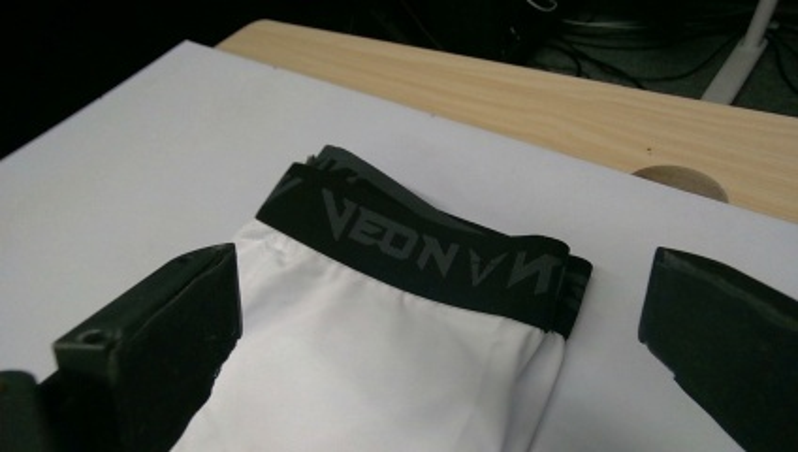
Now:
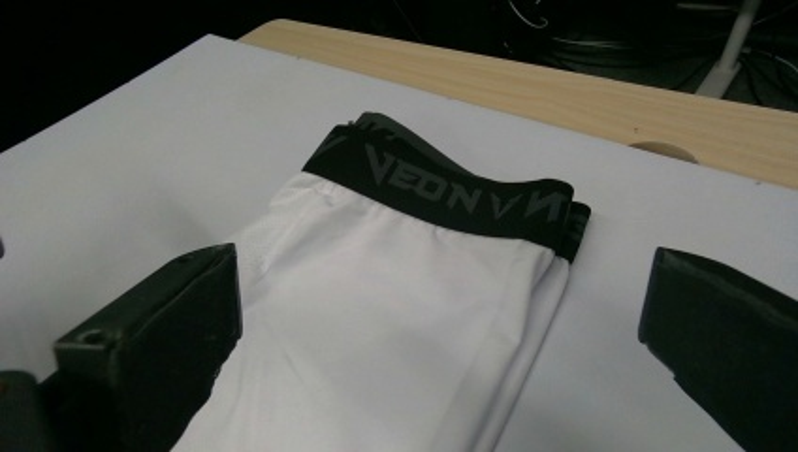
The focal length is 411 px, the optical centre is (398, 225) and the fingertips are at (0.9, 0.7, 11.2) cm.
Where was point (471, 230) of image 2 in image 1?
[444, 300]
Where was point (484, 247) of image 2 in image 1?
[460, 322]
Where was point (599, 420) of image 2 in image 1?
out of view
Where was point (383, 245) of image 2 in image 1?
[342, 314]
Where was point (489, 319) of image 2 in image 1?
[465, 417]
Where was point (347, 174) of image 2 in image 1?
[301, 226]
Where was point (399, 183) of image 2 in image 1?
[361, 237]
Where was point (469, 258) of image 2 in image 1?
[442, 335]
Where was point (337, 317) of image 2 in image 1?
[289, 402]
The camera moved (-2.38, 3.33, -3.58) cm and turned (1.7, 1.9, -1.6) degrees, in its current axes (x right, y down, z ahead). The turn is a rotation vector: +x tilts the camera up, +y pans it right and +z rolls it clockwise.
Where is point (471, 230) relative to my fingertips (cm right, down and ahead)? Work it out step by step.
In image 1: (444, 300)
Lens distortion: small
Corrected for the turn = (444, 300) rotated by (-1.7, -1.9, 1.6) degrees = (428, 313)
Parallax in y = 313 - 230 = 83 px
Pixels from centre = 313 - 225 = 88 px
Depth = (focal length * move down - pixels from centre * move ahead) / parallax = (411 * 3.33 - 88 * (-3.58)) / 83 = (1368.63 - (-315.04)) / 83 = 1683.67 / 83 = 20.3 cm
Right of the camera = (x - centre x) * depth / focal length = (471 - 398) * 20.3 / 411 = 3.6 cm
Down from the camera = (y - centre y) * depth / focal length = (230 - 225) * 20.3 / 411 = 0.2 cm
From the fingertips = (right, down, depth) - fingertips = (3.6, 0.2, 20.3) - (0.9, 0.7, 11.2) = (2.7, -0.5, 9.1) cm
Between the fingers? no
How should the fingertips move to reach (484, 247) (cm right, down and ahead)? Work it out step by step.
In image 1: (460, 322)
Lens distortion: small
Corrected for the turn = (460, 322) rotated by (-1.7, -1.9, 1.6) degrees = (444, 336)
Parallax in y = 336 - 247 = 89 px
Pixels from centre = 336 - 225 = 111 px
Depth = (focal length * move down - pixels from centre * move ahead) / parallax = (411 * 3.33 - 111 * (-3.58)) / 89 = (1368.63 - (-397.38)) / 89 = 1766.01 / 89 = 19.8 cm
Right of the camera = (x - centre x) * depth / focal length = (484 - 398) * 19.8 / 411 = 4.1 cm
Down from the camera = (y - centre y) * depth / focal length = (247 - 225) * 19.8 / 411 = 1.1 cm
From the fingertips = (right, down, depth) - fingertips = (4.1, 1.1, 19.8) - (0.9, 0.7, 11.2) = (3.2, 0.4, 8.6) cm
Between the fingers? no
